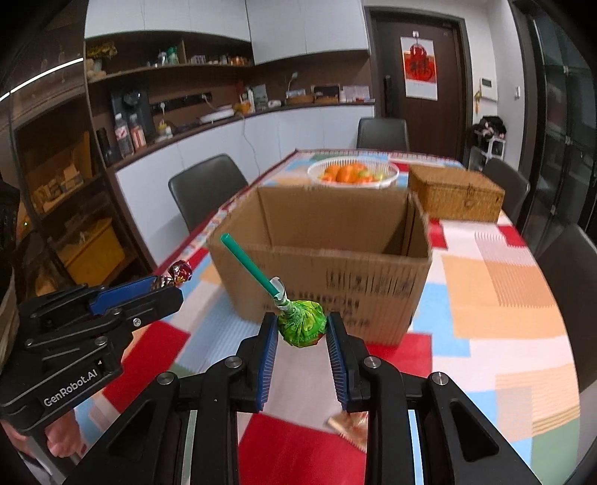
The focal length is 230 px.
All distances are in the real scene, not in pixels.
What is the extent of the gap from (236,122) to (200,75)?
2.264 feet

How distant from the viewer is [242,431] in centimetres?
20.3

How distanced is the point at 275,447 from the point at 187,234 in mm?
1191

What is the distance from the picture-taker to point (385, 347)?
10.63 inches

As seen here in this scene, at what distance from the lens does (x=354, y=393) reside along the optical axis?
6.3 centimetres

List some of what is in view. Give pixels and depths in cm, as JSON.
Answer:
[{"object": "gold snack packet", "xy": [351, 427], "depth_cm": 18.2}, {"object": "wicker box", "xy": [455, 198], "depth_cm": 44.5}, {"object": "green-wrapped lollipop", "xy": [301, 328], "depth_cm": 10.4}, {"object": "candy", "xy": [180, 274], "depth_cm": 13.6}]

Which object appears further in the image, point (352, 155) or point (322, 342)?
point (352, 155)

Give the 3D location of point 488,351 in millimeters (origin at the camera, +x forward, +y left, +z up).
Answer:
(224, -262, -134)

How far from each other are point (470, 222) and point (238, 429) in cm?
63.7

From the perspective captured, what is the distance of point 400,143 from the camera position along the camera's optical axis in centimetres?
140.9

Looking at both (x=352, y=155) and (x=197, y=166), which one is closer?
(x=197, y=166)

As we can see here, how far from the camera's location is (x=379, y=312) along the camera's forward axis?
227mm

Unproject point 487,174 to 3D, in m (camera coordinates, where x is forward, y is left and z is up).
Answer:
(0.662, -0.751, 0.337)

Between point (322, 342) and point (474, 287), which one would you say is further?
point (474, 287)

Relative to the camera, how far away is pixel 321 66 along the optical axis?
63.11 inches

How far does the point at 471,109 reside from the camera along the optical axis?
1376 mm

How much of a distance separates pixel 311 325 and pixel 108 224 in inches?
46.88

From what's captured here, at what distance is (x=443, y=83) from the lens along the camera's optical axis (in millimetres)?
1444
